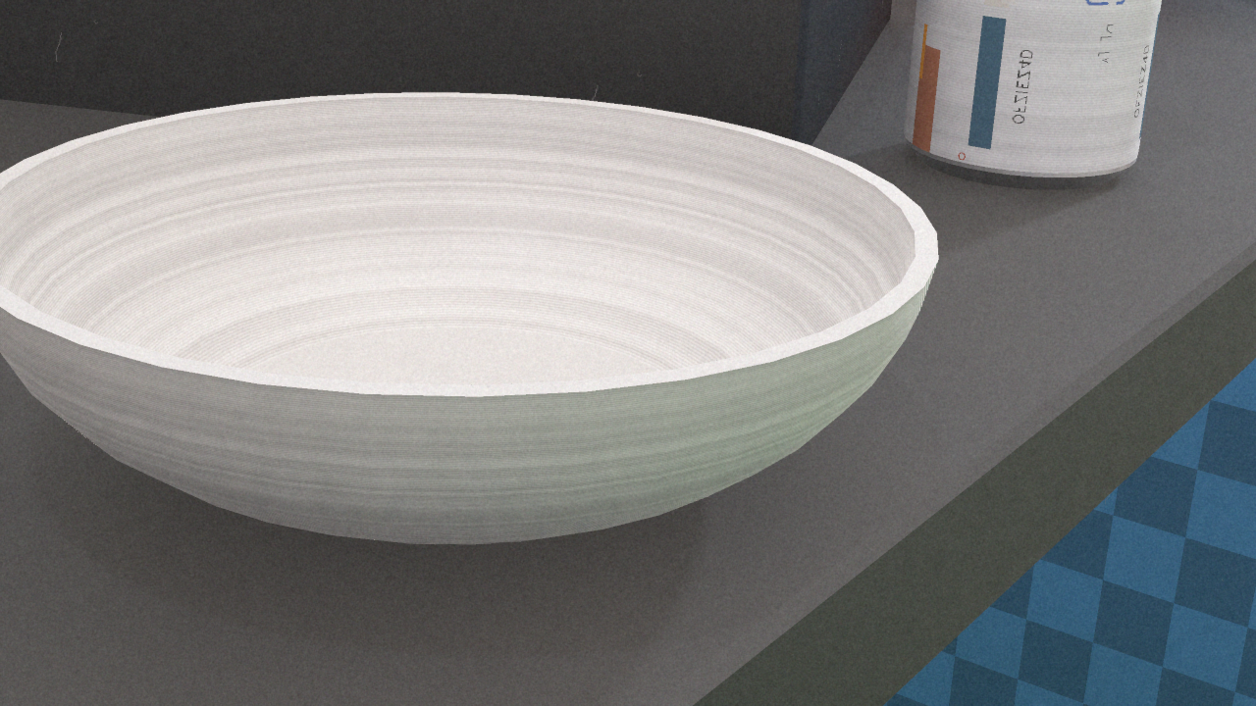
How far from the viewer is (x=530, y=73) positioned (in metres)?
0.389

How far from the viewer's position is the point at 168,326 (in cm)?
26.3

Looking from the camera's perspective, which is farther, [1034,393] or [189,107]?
[189,107]

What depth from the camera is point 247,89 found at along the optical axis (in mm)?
407

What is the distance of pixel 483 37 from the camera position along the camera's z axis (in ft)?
1.276

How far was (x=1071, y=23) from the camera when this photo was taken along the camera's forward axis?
1.214ft

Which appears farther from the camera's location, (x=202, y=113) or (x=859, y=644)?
(x=202, y=113)

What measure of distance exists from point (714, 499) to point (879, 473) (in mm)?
26

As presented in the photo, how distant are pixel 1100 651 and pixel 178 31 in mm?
904

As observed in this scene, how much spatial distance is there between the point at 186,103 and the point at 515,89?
0.081 m

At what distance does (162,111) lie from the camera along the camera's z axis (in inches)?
16.34

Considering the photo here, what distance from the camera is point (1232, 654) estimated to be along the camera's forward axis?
1.108 m

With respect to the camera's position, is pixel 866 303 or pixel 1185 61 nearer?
pixel 866 303

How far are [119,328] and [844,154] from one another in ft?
0.664

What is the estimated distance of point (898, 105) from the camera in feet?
1.495

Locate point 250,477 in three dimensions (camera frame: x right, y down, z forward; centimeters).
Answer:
(-4.1, 1.4, 19.3)

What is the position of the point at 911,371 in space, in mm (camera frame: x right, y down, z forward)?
(46, 3, 287)
